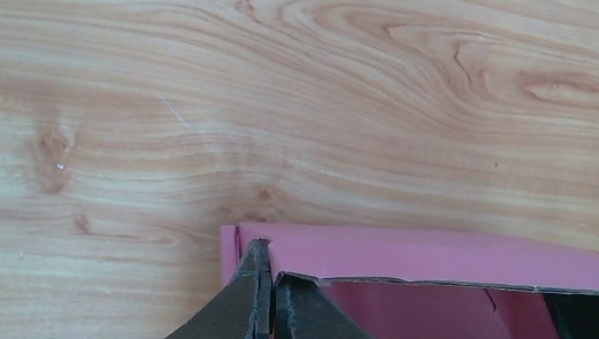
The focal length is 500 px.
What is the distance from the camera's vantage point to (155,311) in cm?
20.0

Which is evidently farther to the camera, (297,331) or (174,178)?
(174,178)

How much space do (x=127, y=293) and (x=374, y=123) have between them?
0.138 metres

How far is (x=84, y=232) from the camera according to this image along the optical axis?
0.656 ft

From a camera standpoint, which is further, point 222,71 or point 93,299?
point 222,71

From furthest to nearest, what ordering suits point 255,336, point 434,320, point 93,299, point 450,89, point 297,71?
point 450,89, point 297,71, point 434,320, point 93,299, point 255,336

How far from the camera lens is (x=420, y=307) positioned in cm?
21.8

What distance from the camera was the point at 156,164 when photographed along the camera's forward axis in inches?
8.43

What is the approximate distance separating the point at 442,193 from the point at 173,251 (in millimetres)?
132

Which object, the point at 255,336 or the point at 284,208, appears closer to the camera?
the point at 255,336

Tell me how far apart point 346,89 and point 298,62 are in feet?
0.088

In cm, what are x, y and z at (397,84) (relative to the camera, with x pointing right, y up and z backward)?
(4.9, 4.3, -25.5)

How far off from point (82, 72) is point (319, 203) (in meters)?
0.120

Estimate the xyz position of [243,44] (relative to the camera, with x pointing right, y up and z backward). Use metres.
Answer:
(-0.027, 0.059, -0.238)

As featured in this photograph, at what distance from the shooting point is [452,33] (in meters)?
0.271

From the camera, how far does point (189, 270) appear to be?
0.207m

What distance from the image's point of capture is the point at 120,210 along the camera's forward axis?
0.206 metres

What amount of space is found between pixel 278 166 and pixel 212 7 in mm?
83

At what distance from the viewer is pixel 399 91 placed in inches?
10.01

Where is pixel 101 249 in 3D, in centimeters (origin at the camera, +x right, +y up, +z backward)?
(-8.2, -3.3, -20.0)

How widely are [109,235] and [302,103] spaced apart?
0.106 metres

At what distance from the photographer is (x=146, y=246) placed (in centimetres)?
20.5

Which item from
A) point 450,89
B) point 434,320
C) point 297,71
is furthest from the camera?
point 450,89
